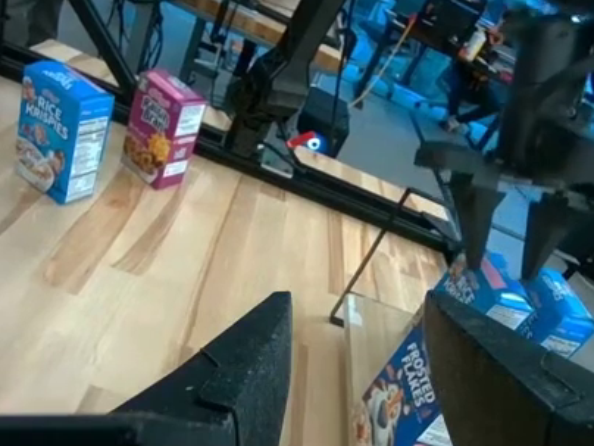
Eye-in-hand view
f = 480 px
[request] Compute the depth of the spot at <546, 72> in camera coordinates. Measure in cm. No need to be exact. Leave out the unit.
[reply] 36
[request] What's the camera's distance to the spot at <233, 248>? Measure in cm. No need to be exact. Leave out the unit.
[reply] 57
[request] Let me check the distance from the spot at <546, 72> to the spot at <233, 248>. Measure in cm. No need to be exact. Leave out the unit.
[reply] 37
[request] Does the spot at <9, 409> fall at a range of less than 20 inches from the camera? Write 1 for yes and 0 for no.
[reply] 1
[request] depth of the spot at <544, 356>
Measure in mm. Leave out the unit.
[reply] 71
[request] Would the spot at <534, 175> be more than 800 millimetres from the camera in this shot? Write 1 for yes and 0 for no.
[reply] 0
